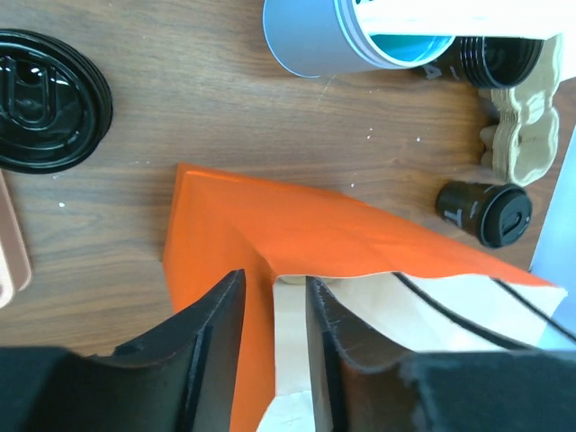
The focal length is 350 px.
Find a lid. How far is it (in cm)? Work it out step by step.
Pixel: (57, 98)
Opposite edges: (56, 40), (56, 171)
Apparent size = 171 - 40 = 131 px
Actual size ≈ 8.7 cm
Depth = focal length * actual size / apparent size = 350 * 8.7 / 131 = 23.2 cm
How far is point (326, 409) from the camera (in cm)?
7.2
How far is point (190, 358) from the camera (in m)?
0.068
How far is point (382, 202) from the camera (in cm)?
48.8
